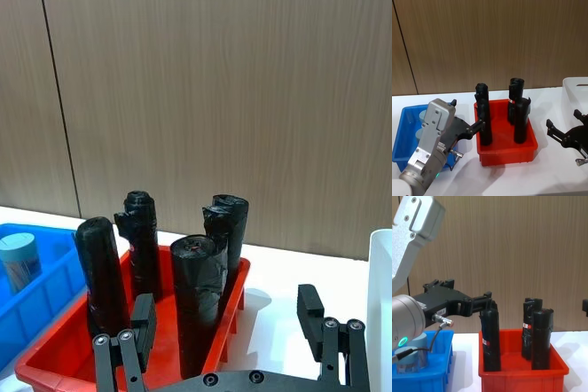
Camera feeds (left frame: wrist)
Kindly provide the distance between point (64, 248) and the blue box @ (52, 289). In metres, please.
Around 0.107 m.
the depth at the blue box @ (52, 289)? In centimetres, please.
It's roughly 48.0 cm from the lens.
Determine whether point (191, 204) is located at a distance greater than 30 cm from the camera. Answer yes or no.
yes
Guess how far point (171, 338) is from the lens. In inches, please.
I'd say 17.6 in.
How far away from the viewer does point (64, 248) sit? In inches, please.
The camera is 22.7 in from point (64, 248).
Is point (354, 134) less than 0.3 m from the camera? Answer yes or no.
no
